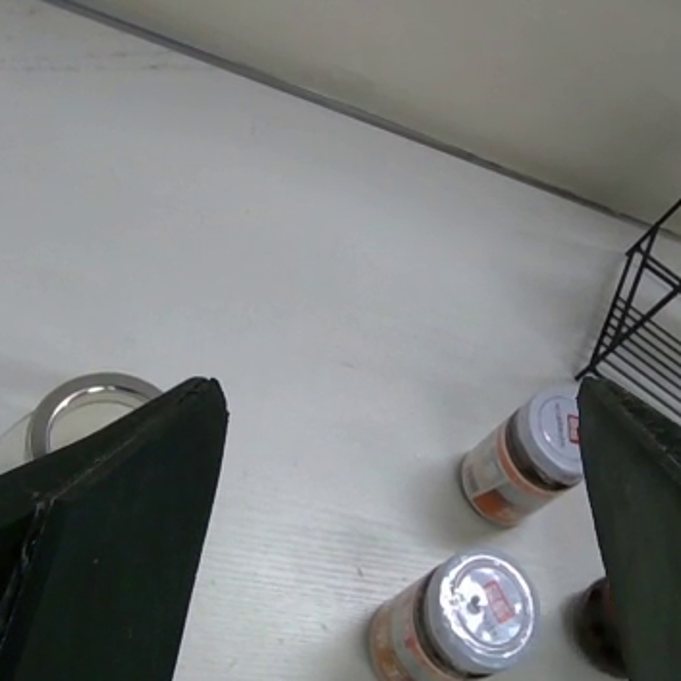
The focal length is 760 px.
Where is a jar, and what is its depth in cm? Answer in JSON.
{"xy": [456, 627], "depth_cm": 36.9}
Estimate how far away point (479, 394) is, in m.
0.585
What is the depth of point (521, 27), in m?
0.668
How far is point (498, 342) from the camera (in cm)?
62.6
